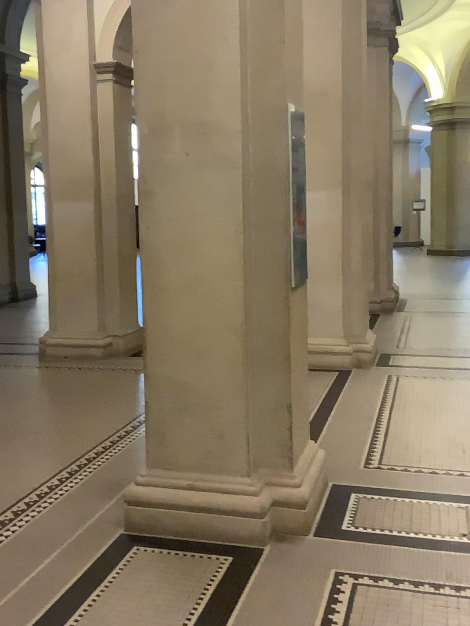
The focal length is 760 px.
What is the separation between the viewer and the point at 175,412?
12.4 feet

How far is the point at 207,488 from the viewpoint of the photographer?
12.4ft

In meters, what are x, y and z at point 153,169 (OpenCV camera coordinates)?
(-0.39, -0.69, 3.62)

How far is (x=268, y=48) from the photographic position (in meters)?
3.56

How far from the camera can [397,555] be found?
3494 millimetres

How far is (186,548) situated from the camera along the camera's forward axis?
3.57 m

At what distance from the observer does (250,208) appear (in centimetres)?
364

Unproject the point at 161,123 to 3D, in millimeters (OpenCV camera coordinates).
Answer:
(-354, -912, 3594)

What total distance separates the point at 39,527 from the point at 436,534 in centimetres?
191

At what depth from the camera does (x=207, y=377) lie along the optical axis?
3.72m

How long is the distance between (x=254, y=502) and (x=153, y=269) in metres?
1.21

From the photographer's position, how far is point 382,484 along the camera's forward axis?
169 inches

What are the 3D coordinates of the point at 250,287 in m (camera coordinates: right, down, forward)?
(0.08, -0.12, 3.70)

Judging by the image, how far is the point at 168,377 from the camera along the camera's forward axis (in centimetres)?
377
